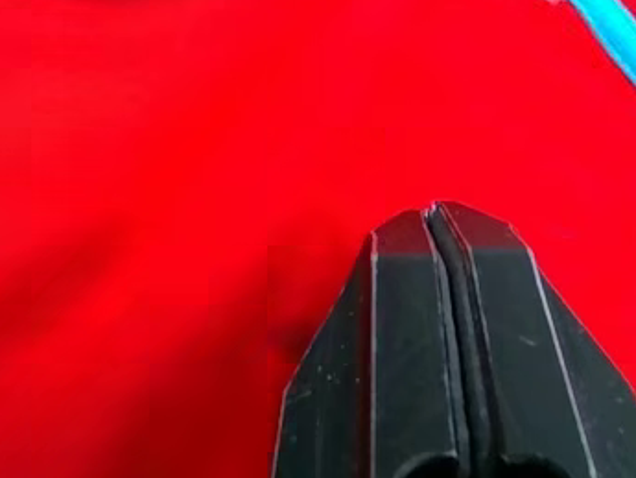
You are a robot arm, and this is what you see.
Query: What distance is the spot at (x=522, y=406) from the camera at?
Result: 2 inches.
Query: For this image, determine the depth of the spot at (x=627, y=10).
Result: 6 inches.
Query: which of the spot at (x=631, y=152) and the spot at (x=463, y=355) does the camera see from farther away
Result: The spot at (x=631, y=152).
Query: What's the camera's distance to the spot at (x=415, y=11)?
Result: 6 inches.
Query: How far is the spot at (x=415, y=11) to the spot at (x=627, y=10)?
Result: 2 inches.
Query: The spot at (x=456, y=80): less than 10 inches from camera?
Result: Yes.
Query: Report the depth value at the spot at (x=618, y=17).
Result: 6 inches.
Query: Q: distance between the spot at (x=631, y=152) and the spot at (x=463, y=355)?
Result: 3 inches.
